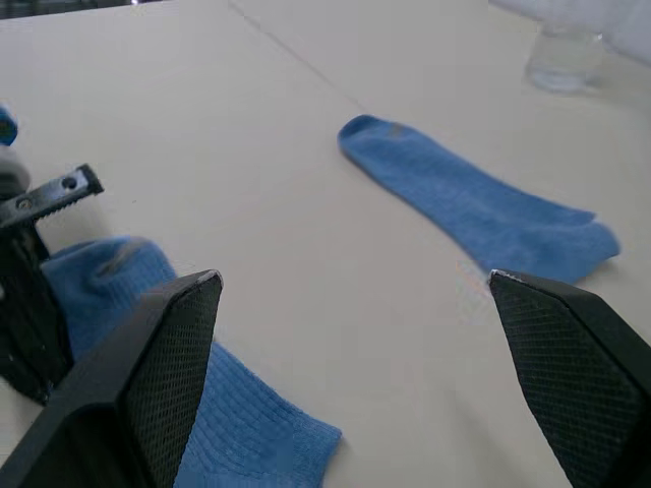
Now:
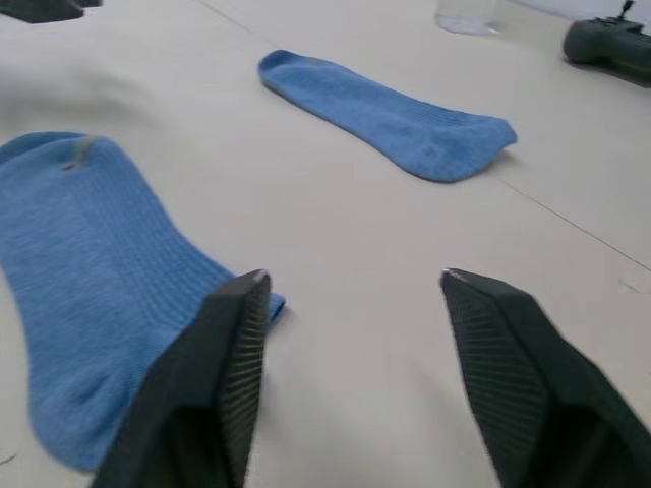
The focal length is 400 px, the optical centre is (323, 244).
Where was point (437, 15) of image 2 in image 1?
[529, 68]
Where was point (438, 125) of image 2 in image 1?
[528, 220]
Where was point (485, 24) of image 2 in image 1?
[583, 81]
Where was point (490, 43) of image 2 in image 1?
[588, 106]
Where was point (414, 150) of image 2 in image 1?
[500, 253]
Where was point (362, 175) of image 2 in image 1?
[442, 279]
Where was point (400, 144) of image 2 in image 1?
[485, 243]
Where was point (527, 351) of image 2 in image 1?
on the gripper
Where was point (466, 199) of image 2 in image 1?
hidden
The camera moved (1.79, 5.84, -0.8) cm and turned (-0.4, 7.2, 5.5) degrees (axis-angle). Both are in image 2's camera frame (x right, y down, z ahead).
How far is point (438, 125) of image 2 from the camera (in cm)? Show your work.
Same point in image 1: (528, 220)
Lens distortion: small
Without the rotation = (528, 220) rotated by (0.4, -7.2, -5.5) degrees = (465, 202)
Disparity in y = 202 − 125 = 77 px
Pixels from centre = 202 − 244 = -42 px
Depth = (focal length × move down − pixels from centre × move ahead) / disparity = (400 × 5.84 − (-42) × (-0.8)) / 77 = (2336 − 33.6) / 77 = 2302.4 / 77 = 29.9 cm
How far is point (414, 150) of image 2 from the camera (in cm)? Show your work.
Same point in image 1: (500, 253)
Lens distortion: small
Without the rotation = (500, 253) rotated by (0.4, -7.2, -5.5) degrees = (443, 236)
Disparity in y = 236 − 150 = 86 px
Pixels from centre = 236 − 244 = -8 px
Depth = (focal length × move down − pixels from centre × move ahead) / disparity = (400 × 5.84 − (-8) × (-0.8)) / 86 = (2336 − 6.4) / 86 = 2329.6 / 86 = 27.1 cm
